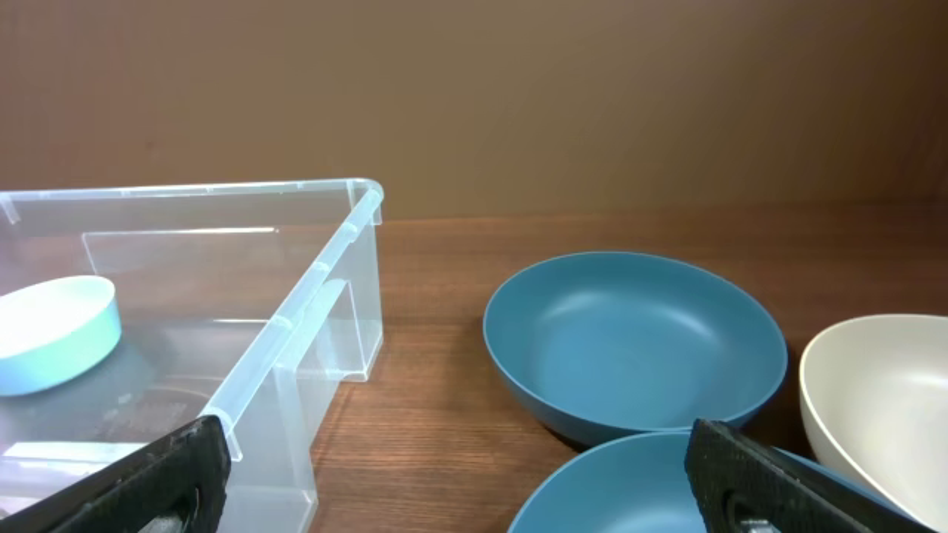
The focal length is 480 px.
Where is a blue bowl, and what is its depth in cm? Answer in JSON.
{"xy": [637, 347], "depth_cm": 38.2}
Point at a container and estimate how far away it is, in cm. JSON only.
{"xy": [239, 261], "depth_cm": 41.5}
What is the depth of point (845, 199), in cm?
58.9
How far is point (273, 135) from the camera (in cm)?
58.6
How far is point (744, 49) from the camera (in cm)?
51.2
